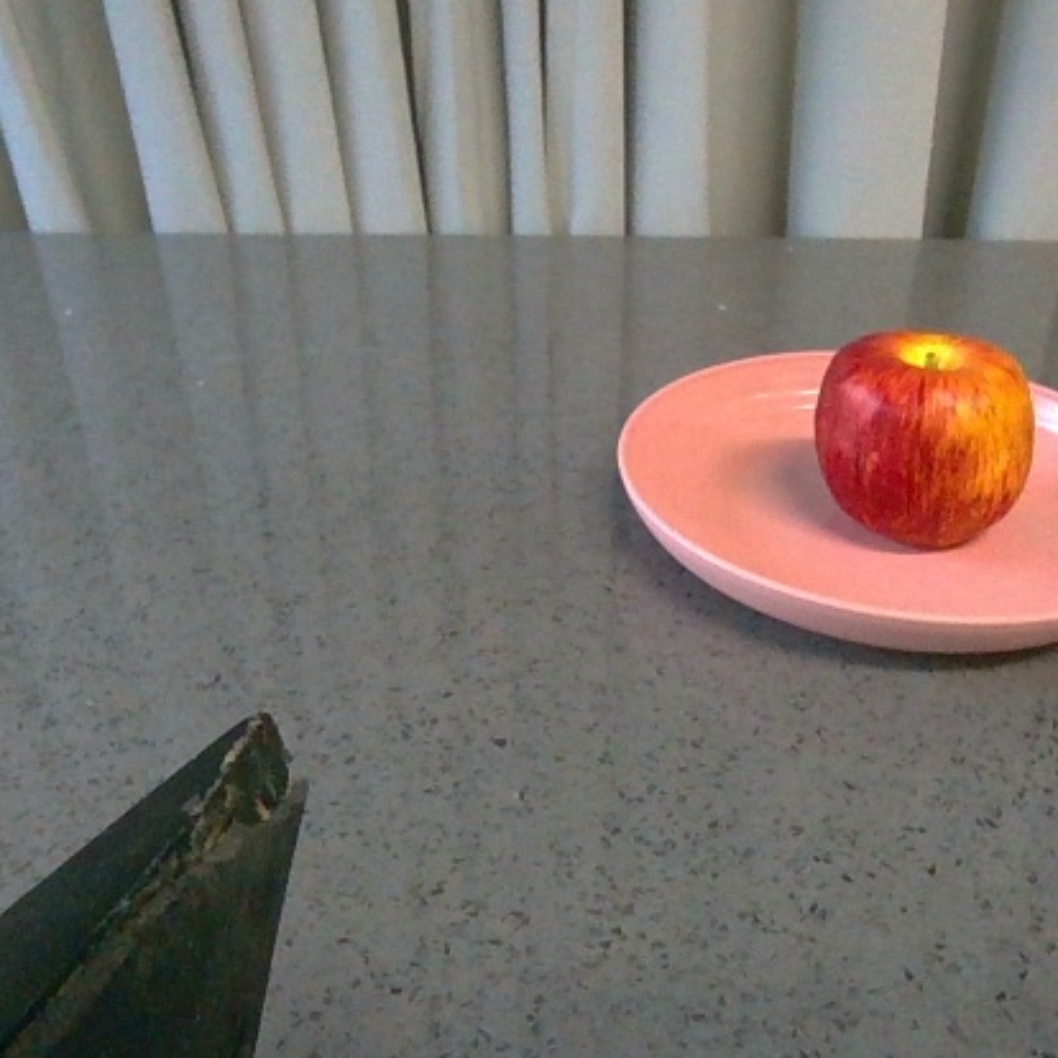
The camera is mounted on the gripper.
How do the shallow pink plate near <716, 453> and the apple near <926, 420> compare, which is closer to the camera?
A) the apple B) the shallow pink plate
A
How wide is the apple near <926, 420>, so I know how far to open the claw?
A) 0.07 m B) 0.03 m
A
